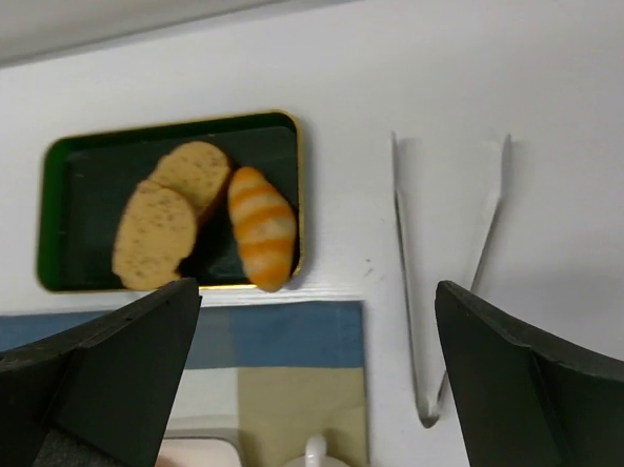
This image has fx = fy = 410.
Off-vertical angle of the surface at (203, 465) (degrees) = 77
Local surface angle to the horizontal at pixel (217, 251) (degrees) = 4
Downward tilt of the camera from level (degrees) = 74
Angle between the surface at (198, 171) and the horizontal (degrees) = 2
